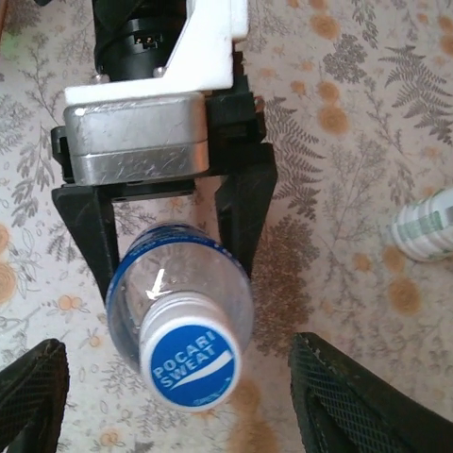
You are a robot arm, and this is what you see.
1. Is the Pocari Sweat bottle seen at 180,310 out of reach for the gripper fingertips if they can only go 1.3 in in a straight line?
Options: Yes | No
No
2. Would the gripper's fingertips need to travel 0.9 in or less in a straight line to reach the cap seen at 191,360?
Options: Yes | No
Yes
